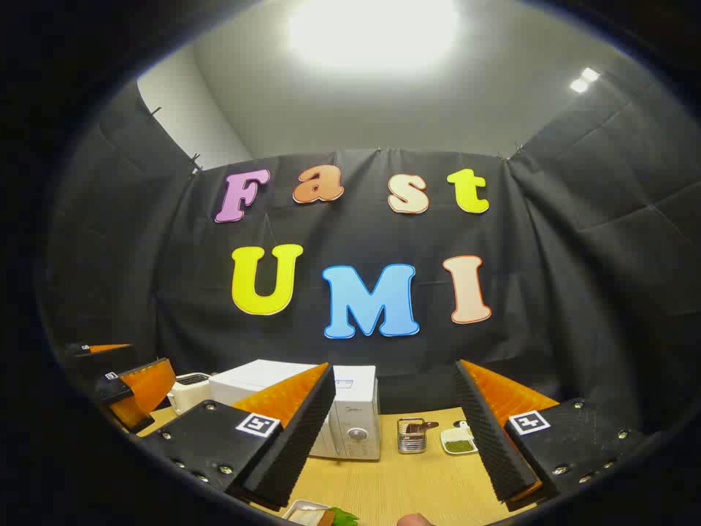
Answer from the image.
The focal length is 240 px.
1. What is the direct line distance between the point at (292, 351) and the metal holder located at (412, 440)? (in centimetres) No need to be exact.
53 cm
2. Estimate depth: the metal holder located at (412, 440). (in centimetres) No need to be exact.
40 cm
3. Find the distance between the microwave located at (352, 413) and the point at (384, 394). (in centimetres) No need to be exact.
36 cm
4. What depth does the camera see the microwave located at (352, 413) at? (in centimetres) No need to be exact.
39 cm
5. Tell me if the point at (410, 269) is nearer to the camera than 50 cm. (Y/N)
N
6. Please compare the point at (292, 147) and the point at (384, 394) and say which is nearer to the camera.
the point at (384, 394)
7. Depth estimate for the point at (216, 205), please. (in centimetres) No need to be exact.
100 cm
